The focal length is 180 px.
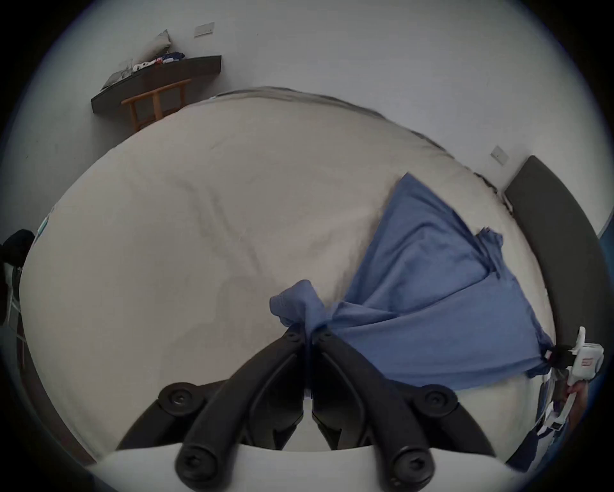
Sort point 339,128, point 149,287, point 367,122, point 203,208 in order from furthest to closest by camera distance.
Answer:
point 367,122, point 339,128, point 203,208, point 149,287

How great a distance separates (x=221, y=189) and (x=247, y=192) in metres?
0.039

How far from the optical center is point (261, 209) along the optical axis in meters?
0.226

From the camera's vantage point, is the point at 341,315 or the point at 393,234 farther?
the point at 393,234

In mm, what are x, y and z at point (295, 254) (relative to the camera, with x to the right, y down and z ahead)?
(-13, 9, 197)

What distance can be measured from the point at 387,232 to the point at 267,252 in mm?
168

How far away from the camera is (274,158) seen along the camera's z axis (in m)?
0.305

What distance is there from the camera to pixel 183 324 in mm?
131

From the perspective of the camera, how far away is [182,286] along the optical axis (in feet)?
0.493

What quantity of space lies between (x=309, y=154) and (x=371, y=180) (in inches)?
5.32

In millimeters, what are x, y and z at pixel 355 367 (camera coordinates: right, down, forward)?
(20, 49, 62)

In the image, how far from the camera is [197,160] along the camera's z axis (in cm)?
26.7

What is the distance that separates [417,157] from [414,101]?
0.567m

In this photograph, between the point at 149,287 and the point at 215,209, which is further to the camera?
the point at 215,209

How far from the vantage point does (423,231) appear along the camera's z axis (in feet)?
0.836

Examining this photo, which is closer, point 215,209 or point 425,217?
point 215,209

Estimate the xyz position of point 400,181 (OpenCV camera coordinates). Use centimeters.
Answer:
(20.0, -13.9, 34.0)

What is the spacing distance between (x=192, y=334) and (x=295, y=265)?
12.3cm

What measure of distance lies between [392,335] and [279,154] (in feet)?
1.121

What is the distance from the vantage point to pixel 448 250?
0.246m

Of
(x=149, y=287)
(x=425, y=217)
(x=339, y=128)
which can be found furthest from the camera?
(x=339, y=128)

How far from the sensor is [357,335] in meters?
0.153

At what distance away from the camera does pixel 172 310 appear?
134mm
